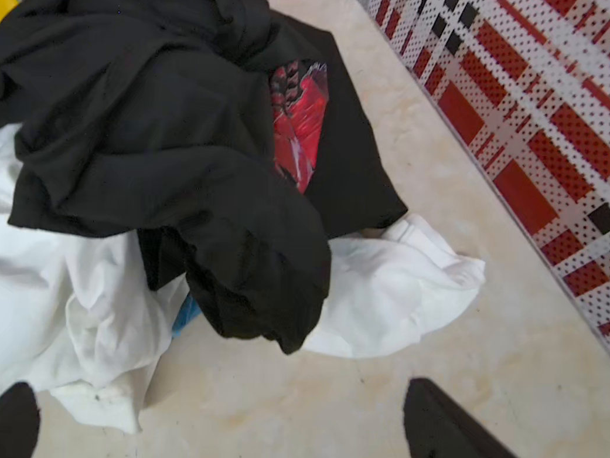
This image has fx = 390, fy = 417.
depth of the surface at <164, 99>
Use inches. Close to 7.0 inches.
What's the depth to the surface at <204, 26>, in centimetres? Its depth is about 25.7 centimetres.
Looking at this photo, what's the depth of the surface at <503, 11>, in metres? It's about 0.416 metres away.
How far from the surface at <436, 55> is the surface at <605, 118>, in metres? About 0.202 metres.
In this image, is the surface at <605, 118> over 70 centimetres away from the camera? no
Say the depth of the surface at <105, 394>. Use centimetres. 22.3 centimetres.
